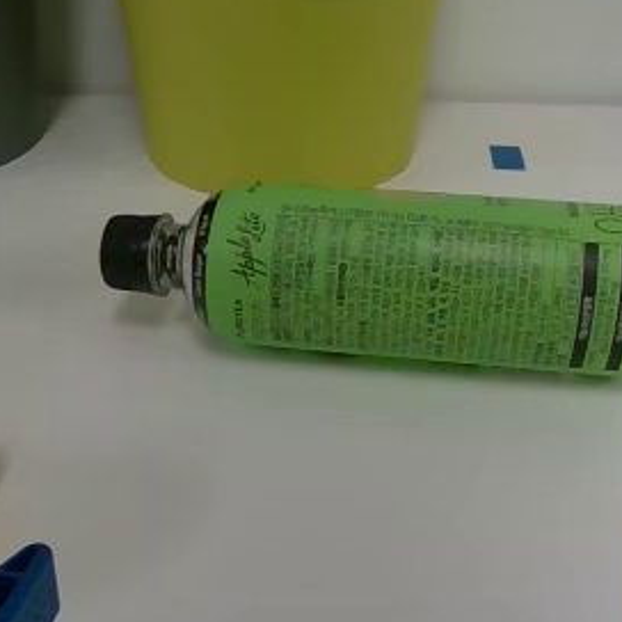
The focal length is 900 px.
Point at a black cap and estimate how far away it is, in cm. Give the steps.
Location: (126, 250)
Edges: (139, 216), (139, 291)
Apparent size = 291 - 216 = 75 px
True size: about 2.9 cm
Distance from the camera = focal length * true size / apparent size = 900 * 2.9 / 75 = 34.8 cm
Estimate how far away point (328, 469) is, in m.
0.297
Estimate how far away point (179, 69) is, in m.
0.450
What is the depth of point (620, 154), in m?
0.545
